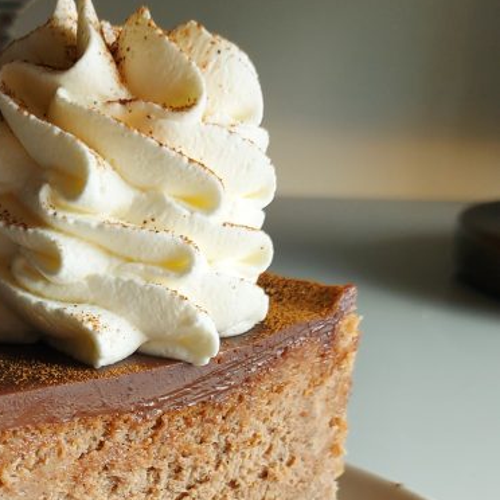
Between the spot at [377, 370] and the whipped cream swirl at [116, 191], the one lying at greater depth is the spot at [377, 370].
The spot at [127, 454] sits 0.413 m from the camera.
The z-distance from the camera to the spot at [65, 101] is 0.411 m.
